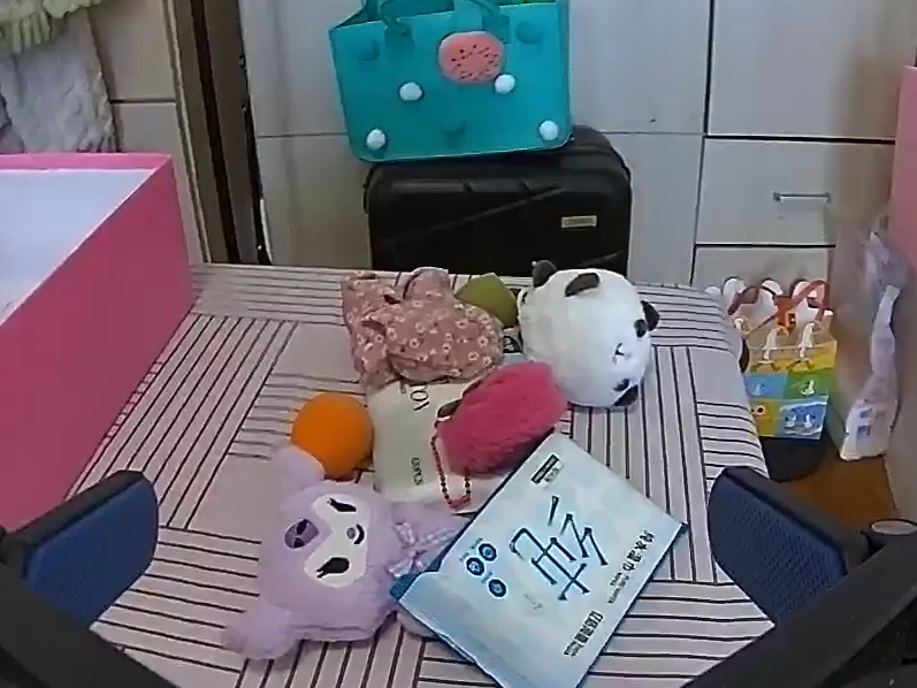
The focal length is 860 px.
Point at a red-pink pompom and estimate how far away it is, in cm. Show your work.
Position in the image: (512, 409)
Edge pixels: (452, 467), (550, 370)
Apparent span = sqrt((550 - 452)^2 + (467 - 370)^2) = 138 px
Actual span: about 6.4 cm
Distance = focal length * actual span / apparent span = 860 * 6.4 / 138 = 39.9 cm
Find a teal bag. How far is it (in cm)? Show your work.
Position in the image: (442, 66)
Edge pixels: (330, 28), (569, 17)
Apparent span = sqrt((569 - 330)^2 + (28 - 17)^2) = 239 px
Actual span: about 30.1 cm
Distance = focal length * actual span / apparent span = 860 * 30.1 / 239 = 108.3 cm
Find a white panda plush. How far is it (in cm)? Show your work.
Position in the image: (589, 325)
Edge pixels: (519, 323), (652, 350)
Apparent span = sqrt((652 - 519)^2 + (350 - 323)^2) = 136 px
Actual span: about 7.5 cm
Distance = focal length * actual span / apparent span = 860 * 7.5 / 136 = 47.4 cm
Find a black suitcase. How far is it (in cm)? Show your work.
Position in the image: (512, 211)
Edge pixels: (365, 205), (631, 199)
Apparent span = sqrt((631 - 365)^2 + (205 - 199)^2) = 266 px
Actual span: about 34.8 cm
Distance = focal length * actual span / apparent span = 860 * 34.8 / 266 = 112.5 cm
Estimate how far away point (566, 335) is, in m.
0.451
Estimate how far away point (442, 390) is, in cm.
46.4
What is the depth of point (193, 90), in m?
1.465
